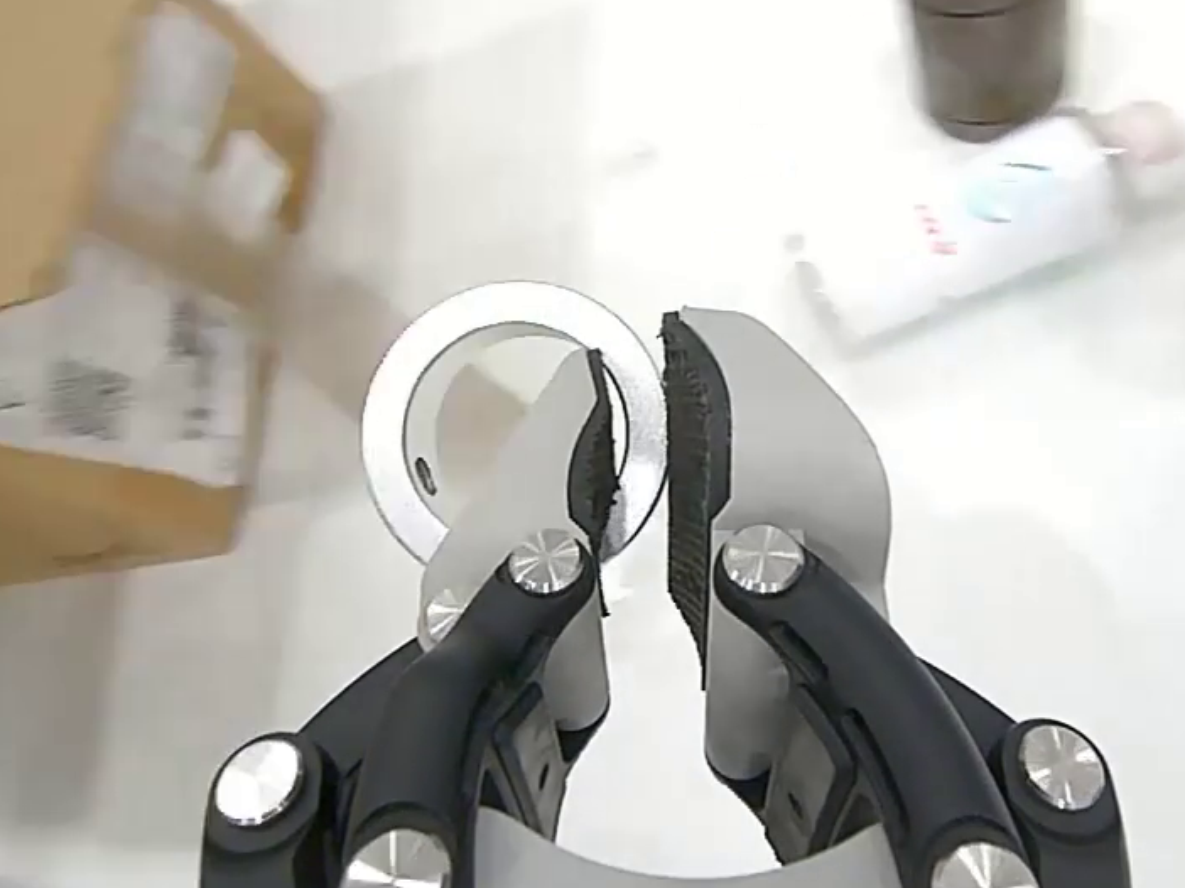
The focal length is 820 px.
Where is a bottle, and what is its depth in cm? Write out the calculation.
Position in the image: (1064, 183)
Edges: (975, 153), (1024, 273)
Span in pixels = sqrt((1024 - 975)^2 + (273 - 153)^2) = 130 px
Actual span: about 3.8 cm
Distance = focal length * actual span / span in pixels = 820 * 3.8 / 130 = 24.0 cm
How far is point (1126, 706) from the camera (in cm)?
19.9
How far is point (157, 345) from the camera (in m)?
0.313
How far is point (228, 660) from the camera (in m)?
0.313
